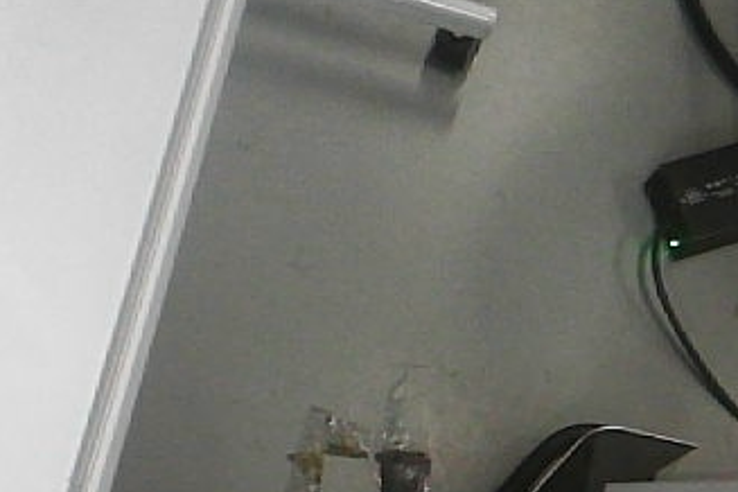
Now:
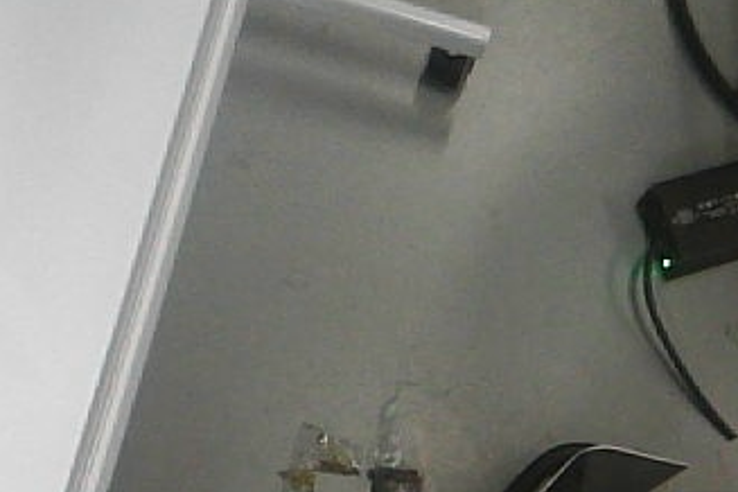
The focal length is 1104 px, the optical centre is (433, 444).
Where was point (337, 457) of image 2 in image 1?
[345, 439]
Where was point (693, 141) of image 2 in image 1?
[701, 121]
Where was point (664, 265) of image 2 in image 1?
[672, 245]
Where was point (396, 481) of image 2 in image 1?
[404, 464]
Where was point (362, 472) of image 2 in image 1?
[370, 455]
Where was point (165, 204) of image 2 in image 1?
[171, 184]
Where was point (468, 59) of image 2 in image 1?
[474, 41]
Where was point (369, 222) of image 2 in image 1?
[375, 204]
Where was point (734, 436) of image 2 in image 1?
out of view
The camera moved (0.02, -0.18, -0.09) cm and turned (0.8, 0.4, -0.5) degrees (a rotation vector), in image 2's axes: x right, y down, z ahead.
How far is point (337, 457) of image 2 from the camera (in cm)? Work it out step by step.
In image 1: (345, 439)
Lens distortion: small
Corrected for the turn = (345, 439) rotated by (-0.8, -0.4, 0.5) degrees = (337, 454)
Parallax in y = 454 - 457 = -3 px, too small to triangulate
Estimated depth ≈ 107.2 cm
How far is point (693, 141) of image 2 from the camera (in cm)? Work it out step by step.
In image 1: (701, 121)
Lens distortion: small
Corrected for the turn = (701, 121) rotated by (-0.8, -0.4, 0.5) degrees = (695, 140)
Parallax in x = 695 - 693 = 2 px, too small to triangulate
Estimated depth ≈ 122.3 cm
